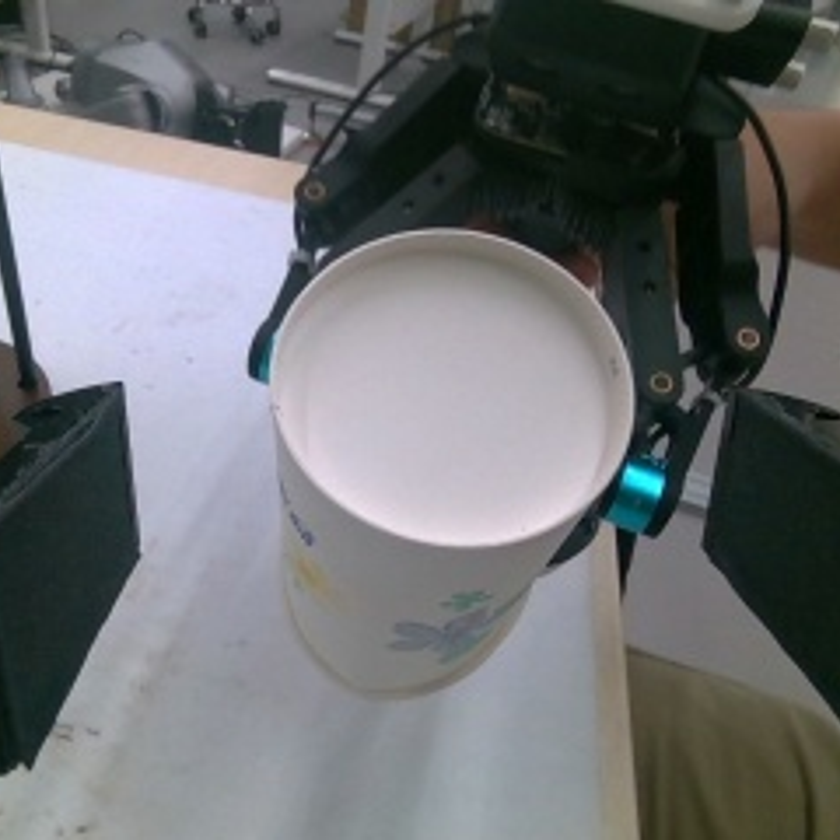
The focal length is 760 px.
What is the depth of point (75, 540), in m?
0.085
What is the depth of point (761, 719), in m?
0.368
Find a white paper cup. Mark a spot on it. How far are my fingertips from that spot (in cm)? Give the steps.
Where the fingertips would meet: at (423, 462), depth ≈ 11.2 cm
White paper cup: at (453, 376), depth ≈ 11.5 cm
Ahead = object depth - fingertip depth = 11.5 - 11.2 = 0.3 cm
Right of the fingertips ≈ 0.5 cm
Down from the fingertips ≈ -1.3 cm
Distance = sqrt(ahead^2 + right^2 + down^2) = sqrt(0.3^2 + 0.5^2 + (-1.3)^2) = 1.4 cm
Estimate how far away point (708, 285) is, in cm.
17.7
